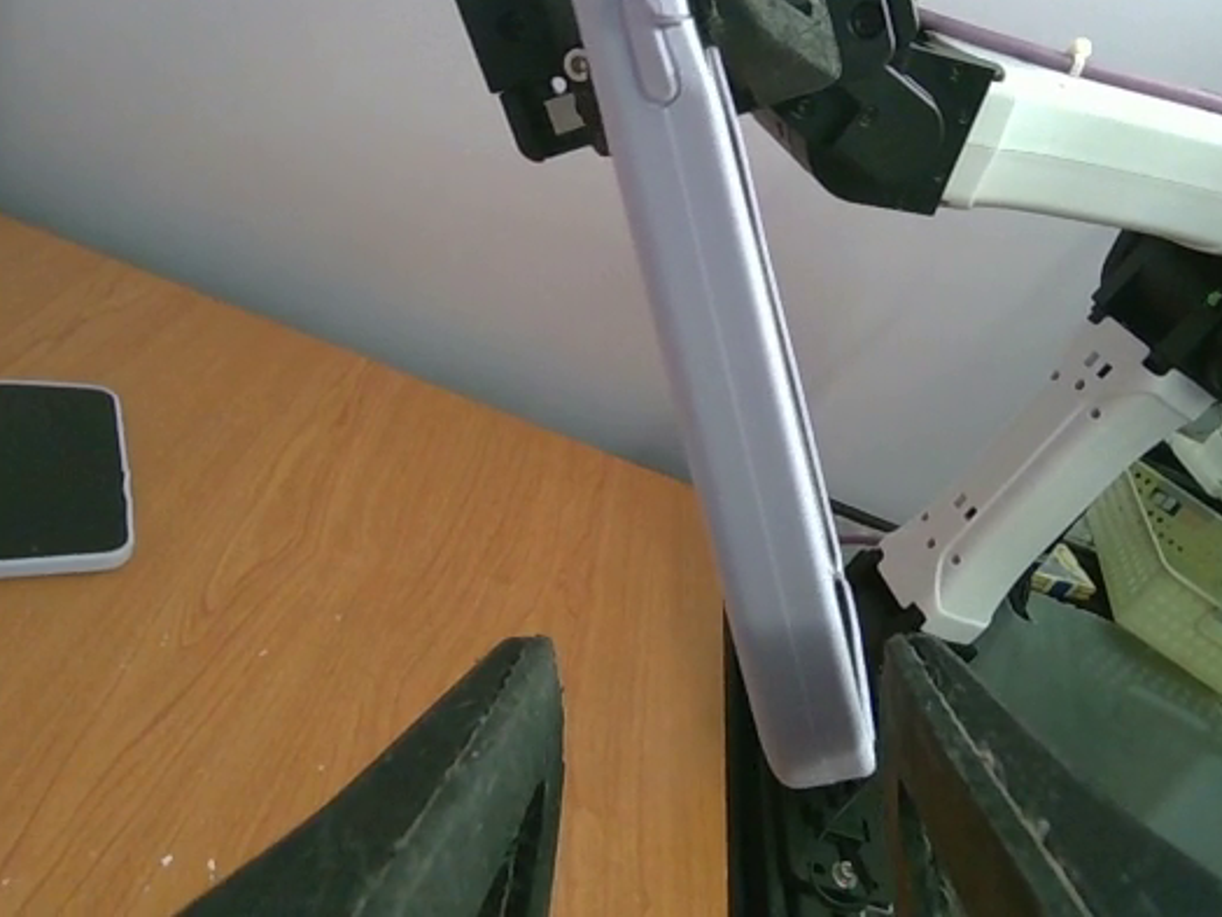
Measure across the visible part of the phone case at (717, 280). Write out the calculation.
Physical size ~ 1.2 cm
Opposite edges: (650, 298), (768, 267)
Size in pixels = sqrt((768 - 650)**2 + (298 - 267)**2) = 122 px
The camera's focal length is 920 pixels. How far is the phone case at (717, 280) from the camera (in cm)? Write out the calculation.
Depth = focal length * physical size / size in pixels = 920 * 1.2 / 122 = 9.0 cm
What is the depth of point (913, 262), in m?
0.776
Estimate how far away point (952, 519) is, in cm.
51.4
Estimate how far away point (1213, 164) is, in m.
0.370
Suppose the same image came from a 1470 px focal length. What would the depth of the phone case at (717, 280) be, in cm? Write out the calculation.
Depth = focal length * physical size / size in pixels = 1470 * 1.2 / 122 = 14.5 cm
